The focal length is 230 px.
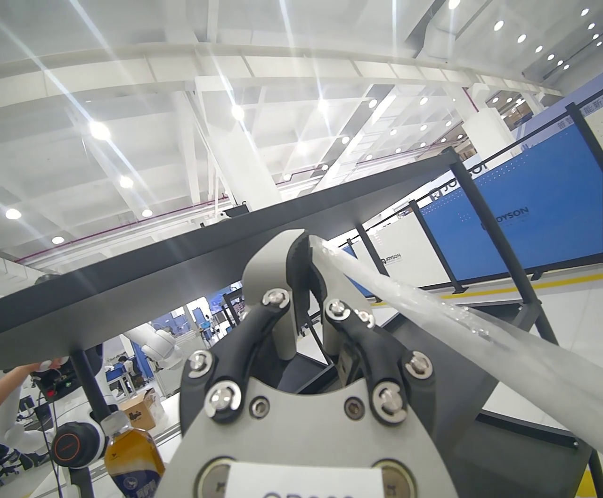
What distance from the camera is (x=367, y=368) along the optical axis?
0.07 m

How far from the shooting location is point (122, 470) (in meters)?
0.26

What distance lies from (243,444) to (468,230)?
265.7 centimetres

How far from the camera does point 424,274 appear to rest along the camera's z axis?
2744 mm

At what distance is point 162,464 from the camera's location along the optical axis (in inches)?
11.79

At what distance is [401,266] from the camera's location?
2990 mm

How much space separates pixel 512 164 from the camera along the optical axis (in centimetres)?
171.2

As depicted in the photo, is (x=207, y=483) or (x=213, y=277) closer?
(x=207, y=483)

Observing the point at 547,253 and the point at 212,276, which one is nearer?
the point at 212,276

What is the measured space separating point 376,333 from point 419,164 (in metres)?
0.40

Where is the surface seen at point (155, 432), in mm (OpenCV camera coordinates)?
(-816, 975, 1125)

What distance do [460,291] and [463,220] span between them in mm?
792

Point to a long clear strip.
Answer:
[447,319]

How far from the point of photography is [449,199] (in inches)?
87.32

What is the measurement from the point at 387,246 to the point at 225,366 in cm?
318.8

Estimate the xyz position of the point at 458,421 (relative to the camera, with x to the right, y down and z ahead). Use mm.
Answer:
(190, 219, 268)

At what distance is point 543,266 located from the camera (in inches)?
69.78

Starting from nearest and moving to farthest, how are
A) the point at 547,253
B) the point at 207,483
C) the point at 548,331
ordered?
the point at 207,483
the point at 548,331
the point at 547,253
